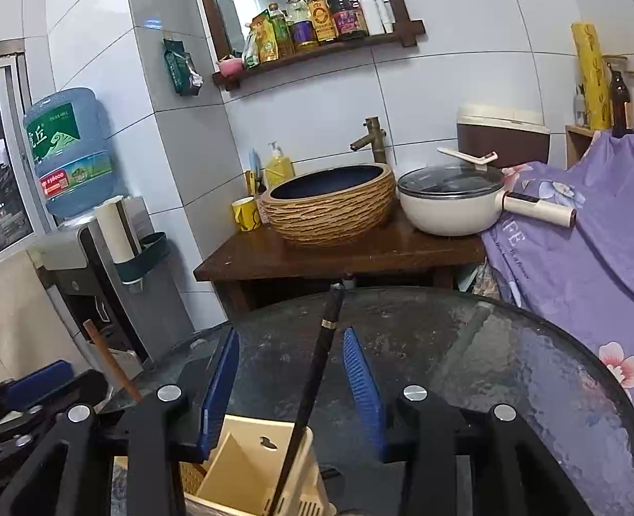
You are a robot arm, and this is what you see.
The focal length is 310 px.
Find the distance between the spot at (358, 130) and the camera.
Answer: 102.8 centimeters
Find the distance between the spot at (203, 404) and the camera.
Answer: 7.3 centimeters
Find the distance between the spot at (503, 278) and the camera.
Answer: 60.5 centimeters
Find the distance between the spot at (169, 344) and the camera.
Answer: 96.7 centimeters
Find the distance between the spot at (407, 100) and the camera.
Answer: 93.9 centimeters
